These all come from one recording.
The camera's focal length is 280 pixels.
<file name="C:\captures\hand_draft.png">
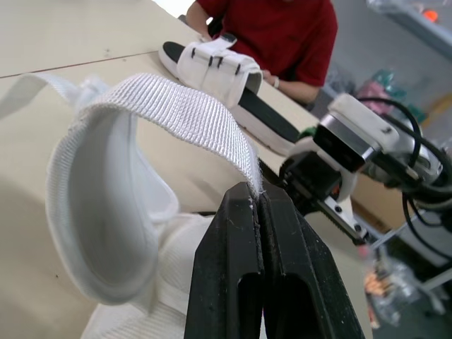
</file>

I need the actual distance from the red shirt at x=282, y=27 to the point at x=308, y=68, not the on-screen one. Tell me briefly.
Straight line: 17.6 centimetres.
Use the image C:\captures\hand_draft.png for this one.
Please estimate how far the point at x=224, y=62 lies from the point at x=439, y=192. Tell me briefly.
roughly 29.2 centimetres
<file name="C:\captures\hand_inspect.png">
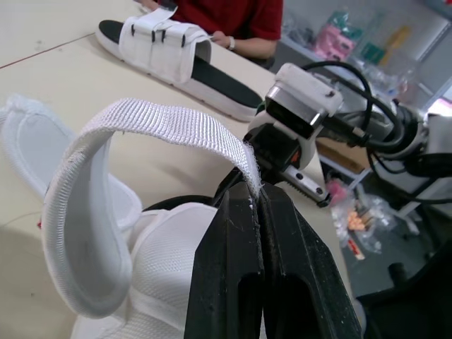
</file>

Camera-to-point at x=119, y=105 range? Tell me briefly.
The point at x=119, y=105 sits about 7.1 centimetres away.
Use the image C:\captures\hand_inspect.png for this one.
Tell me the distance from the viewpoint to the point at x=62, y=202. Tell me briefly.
7.0 centimetres, roughly.
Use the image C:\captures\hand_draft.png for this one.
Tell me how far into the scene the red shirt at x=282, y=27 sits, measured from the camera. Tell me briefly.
The depth is 97.0 centimetres.
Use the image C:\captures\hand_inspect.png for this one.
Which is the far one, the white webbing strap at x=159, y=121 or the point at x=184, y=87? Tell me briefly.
Probably the point at x=184, y=87.
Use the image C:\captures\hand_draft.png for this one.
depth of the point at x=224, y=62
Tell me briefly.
The depth is 38.0 centimetres.
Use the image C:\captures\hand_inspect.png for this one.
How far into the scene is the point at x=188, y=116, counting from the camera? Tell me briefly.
Somewhere near 7.7 centimetres.
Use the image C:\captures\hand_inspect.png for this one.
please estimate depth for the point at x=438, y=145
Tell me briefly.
Depth: 30.9 centimetres.
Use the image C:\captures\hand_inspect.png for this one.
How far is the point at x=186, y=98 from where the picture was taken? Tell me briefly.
Approximately 38.2 centimetres.
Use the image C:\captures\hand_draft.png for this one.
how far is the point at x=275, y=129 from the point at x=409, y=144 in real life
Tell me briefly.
Estimated: 17.9 centimetres.
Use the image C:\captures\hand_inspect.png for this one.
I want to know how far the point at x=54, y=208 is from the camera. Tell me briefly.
Close to 6.9 centimetres.
